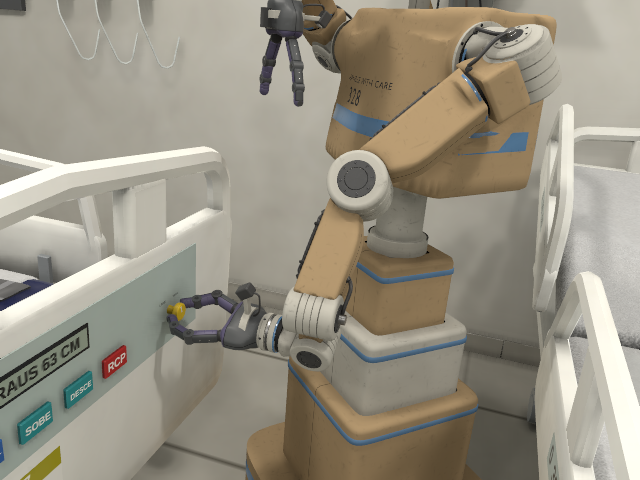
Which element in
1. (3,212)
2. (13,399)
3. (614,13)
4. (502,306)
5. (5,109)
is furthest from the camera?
(5,109)

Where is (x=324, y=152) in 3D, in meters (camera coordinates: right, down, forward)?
(0.018, -0.360, 2.355)

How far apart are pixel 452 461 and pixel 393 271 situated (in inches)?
19.18

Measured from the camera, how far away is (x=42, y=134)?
2.765 metres

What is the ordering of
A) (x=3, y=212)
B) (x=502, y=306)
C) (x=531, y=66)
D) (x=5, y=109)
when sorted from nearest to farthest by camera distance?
(x=3, y=212) → (x=531, y=66) → (x=502, y=306) → (x=5, y=109)

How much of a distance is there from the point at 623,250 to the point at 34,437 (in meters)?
1.396

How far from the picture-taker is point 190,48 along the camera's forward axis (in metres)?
2.400

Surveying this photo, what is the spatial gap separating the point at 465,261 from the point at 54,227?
5.122 ft

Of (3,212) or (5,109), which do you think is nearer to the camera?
(3,212)

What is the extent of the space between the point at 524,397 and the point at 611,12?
1.373 metres

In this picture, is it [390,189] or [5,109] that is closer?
[390,189]

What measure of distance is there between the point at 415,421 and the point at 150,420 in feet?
1.730

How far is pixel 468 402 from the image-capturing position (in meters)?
1.236

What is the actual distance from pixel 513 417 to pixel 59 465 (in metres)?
1.641

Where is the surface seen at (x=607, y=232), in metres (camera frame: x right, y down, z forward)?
(0.775, -0.020, 1.545)

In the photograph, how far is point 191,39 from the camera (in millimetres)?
2387

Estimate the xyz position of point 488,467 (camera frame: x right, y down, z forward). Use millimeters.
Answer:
(514, 694, 1749)

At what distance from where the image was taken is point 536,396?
105.0 centimetres

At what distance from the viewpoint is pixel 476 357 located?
2.369m

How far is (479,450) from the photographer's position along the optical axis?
1.820 metres

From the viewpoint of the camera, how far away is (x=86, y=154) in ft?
8.927

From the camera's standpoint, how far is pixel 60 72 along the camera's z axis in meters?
2.631

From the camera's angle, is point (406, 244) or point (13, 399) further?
point (406, 244)
